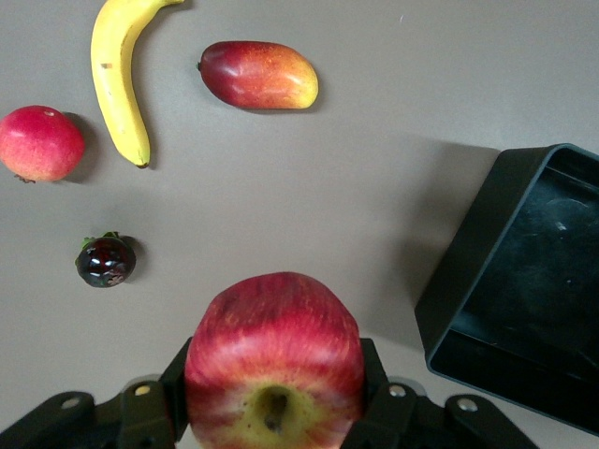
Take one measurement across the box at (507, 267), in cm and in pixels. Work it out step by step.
Physical span ≈ 25.1 cm
Opposite edges: (507, 150), (507, 399)
Span in pixels = 399 − 150 = 249 px
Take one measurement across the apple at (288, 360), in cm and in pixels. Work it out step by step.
Physical span ≈ 6.0 cm
Opposite edges: (186, 360), (362, 360)
Span in pixels = 362 − 186 = 176 px
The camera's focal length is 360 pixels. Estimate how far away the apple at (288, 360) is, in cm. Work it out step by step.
Depth = focal length × physical span / span in pixels = 360 × 6.0 / 176 = 12.3 cm
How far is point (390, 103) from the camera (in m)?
0.401
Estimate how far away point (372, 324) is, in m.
0.461
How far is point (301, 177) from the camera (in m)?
0.423
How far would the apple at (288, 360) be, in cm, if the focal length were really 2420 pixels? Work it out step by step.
Depth = focal length × physical span / span in pixels = 2420 × 6.0 / 176 = 82.5 cm
